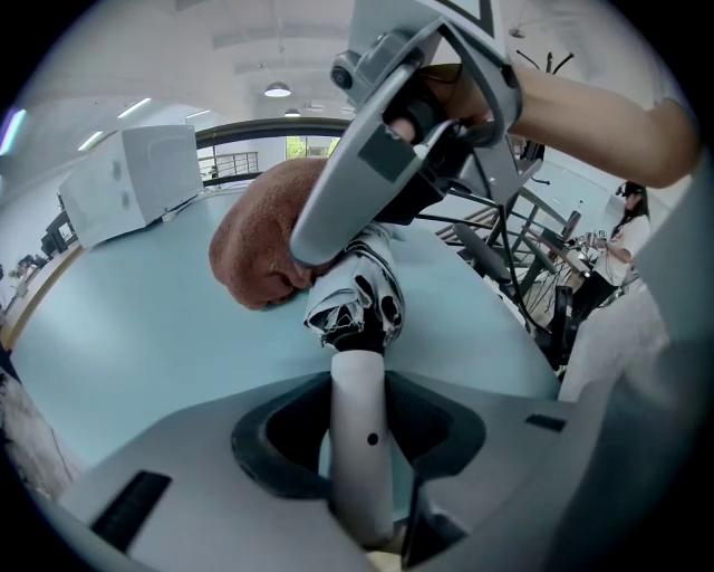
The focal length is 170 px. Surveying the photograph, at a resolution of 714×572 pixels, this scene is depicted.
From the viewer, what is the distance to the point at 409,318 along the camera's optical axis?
0.158 m

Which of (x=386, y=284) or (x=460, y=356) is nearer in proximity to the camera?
(x=386, y=284)

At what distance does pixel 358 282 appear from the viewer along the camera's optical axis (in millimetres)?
98

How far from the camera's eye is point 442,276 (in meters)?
0.219

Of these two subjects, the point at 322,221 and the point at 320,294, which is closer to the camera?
the point at 322,221

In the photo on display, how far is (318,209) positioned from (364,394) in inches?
3.67

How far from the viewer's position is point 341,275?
0.323 ft

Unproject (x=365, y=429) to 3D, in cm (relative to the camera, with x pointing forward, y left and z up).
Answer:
(7.2, -0.4, -7.3)

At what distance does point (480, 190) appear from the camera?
8.4cm

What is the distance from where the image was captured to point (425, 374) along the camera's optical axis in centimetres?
11.8

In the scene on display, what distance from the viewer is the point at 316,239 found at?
2.96 inches

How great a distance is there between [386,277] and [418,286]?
0.357 feet

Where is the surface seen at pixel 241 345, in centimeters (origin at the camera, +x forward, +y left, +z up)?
(11.7, 9.3, -4.6)

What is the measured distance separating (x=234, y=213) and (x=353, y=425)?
0.438 ft

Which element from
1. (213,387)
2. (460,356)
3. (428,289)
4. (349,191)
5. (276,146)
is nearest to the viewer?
(349,191)

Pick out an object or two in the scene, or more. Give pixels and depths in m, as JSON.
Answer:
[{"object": "folded umbrella", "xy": [360, 293], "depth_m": 0.095}]

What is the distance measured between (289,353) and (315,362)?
21 millimetres

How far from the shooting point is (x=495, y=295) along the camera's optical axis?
0.661 ft
